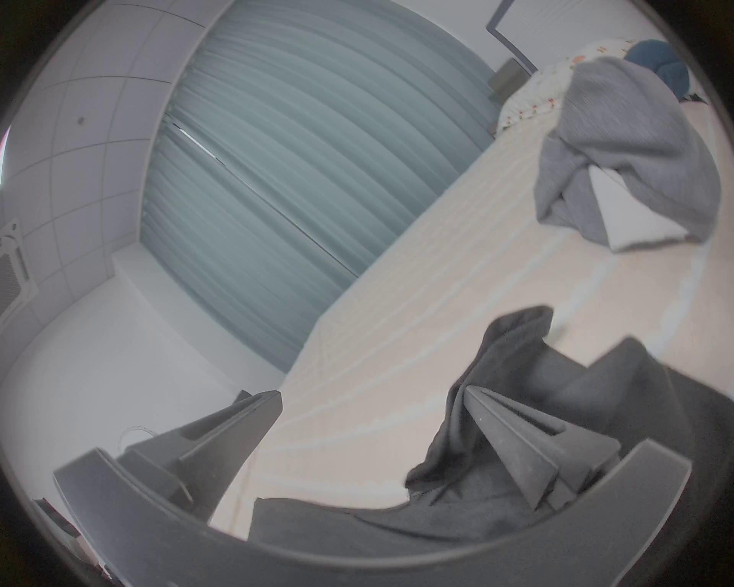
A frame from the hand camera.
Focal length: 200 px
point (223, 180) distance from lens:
1.21 m.
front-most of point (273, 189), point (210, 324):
Point (273, 189).
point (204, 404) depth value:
1.53 m.
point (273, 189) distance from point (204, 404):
2.17 m.
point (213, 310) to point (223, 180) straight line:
1.42 m.
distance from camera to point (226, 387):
1.75 m.
